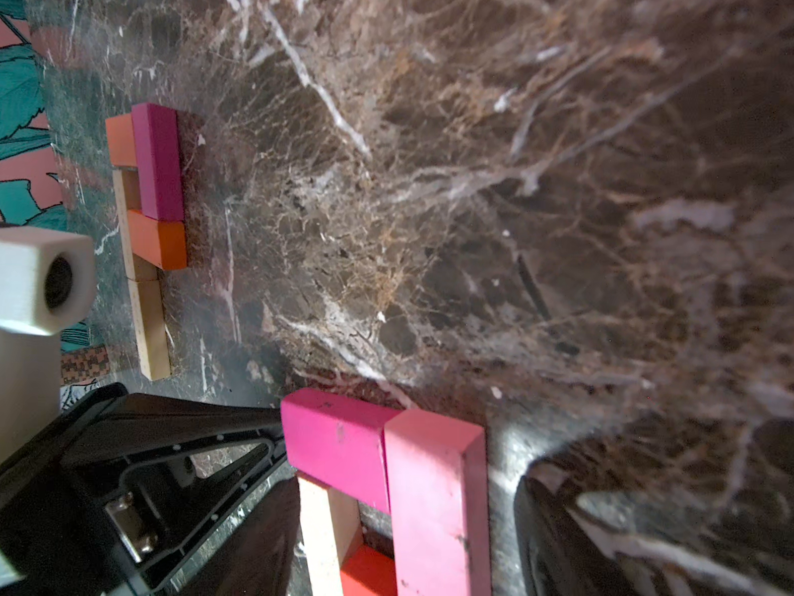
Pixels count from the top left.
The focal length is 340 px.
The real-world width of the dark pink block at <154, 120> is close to 2.6 cm.
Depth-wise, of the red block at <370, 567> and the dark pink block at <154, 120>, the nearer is the red block.
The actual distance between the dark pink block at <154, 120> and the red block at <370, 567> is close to 24.0 cm.
